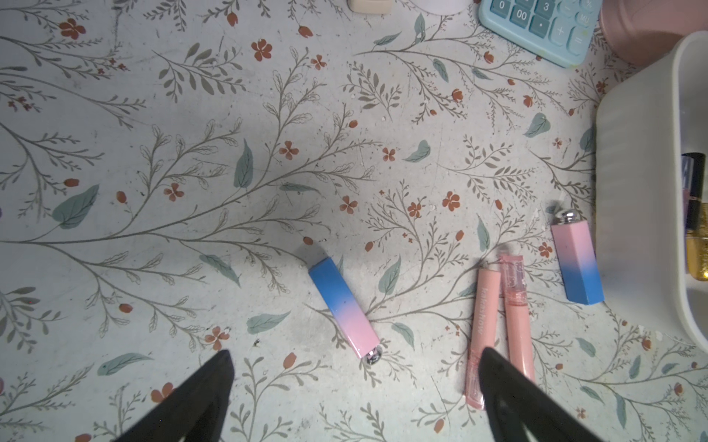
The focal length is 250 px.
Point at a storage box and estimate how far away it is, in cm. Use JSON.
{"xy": [644, 192], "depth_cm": 20.1}
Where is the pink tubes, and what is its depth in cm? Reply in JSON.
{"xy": [485, 317], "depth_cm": 20.1}
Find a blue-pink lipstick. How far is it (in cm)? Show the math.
Position in the image: (343, 308)
Endpoints: (318, 262), (375, 361)
Size in pixels = √((375 - 318)² + (361 - 262)²) = 114 px
Real size ≈ 8.1 cm
Depth = focal length × real size / size in pixels = 250 × 8.1 / 114 = 17.8 cm
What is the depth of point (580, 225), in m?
0.219
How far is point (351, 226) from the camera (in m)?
0.200
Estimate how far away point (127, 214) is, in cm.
17.2
